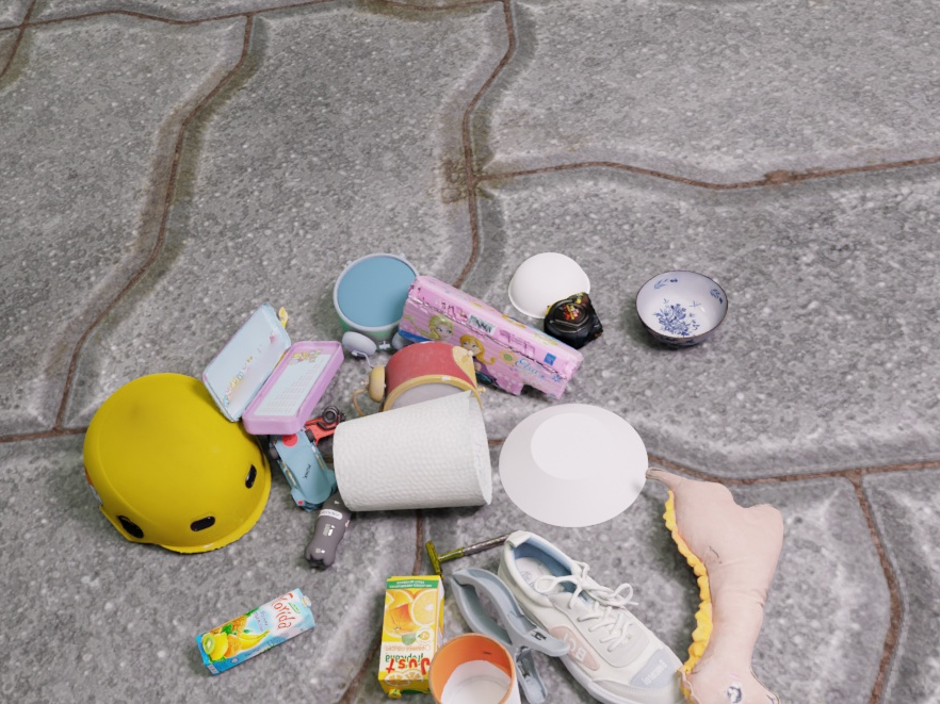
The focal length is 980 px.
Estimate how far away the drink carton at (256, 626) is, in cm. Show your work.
Edges: (201, 658), (310, 605)
True size ~ 13.3 cm
Size in pixels = sqrt((310 - 201)**2 + (658 - 605)**2) = 121 px
Depth = focal length * true size / size in pixels = 980 * 13.3 / 121 = 107.7 cm
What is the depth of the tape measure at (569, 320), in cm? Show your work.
Edges: (543, 331), (594, 309)
True size ~ 7.2 cm
Size in pixels = sqrt((594 - 543)**2 + (331 - 309)**2) = 56 px
Depth = focal length * true size / size in pixels = 980 * 7.2 / 56 = 126.0 cm
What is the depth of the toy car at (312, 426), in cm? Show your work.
Edges: (288, 446), (342, 412)
True size ~ 8.0 cm
Size in pixels = sqrt((342 - 288)**2 + (446 - 412)**2) = 64 px
Depth = focal length * true size / size in pixels = 980 * 8.0 / 64 = 122.5 cm
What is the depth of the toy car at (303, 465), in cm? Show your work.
Edges: (288, 435), (318, 508)
True size ~ 9.4 cm
Size in pixels = sqrt((318 - 288)**2 + (508 - 435)**2) = 79 px
Depth = focal length * true size / size in pixels = 980 * 9.4 / 79 = 116.6 cm
